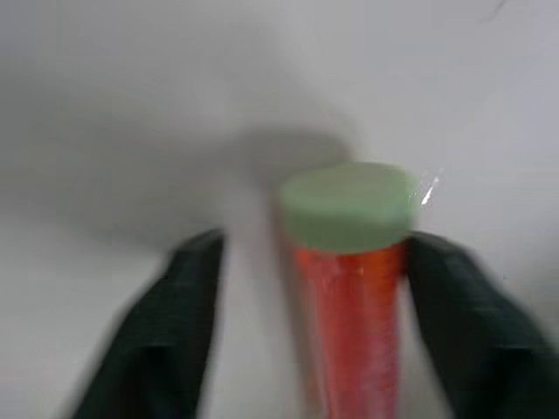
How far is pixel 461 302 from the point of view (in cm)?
6.8

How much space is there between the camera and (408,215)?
95mm

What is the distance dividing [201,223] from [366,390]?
7.4cm

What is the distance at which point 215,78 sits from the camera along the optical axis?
0.094 metres

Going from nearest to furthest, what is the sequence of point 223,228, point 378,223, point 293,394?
point 378,223
point 223,228
point 293,394

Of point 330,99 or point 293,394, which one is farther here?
point 293,394

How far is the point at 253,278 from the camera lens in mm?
113

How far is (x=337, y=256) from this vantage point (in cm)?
9.0

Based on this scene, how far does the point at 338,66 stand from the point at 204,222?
0.060m

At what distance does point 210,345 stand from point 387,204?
5.5cm

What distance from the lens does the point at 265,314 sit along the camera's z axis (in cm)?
11.9

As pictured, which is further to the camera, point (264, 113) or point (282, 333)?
point (282, 333)

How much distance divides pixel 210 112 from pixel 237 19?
0.025 meters

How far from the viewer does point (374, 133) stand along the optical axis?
10.6cm

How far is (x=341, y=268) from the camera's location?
91 millimetres

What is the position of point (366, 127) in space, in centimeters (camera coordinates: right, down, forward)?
(2.6, -2.6, 10.5)

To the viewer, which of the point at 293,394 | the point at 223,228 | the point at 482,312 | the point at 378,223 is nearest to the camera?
the point at 482,312

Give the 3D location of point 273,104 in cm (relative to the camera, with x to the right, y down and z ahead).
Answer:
(-0.2, -3.1, 10.0)

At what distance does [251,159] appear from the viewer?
0.336 ft

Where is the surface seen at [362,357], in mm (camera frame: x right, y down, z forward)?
(24, 44, 103)

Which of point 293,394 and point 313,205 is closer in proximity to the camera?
point 313,205

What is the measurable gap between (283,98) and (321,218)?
38 millimetres
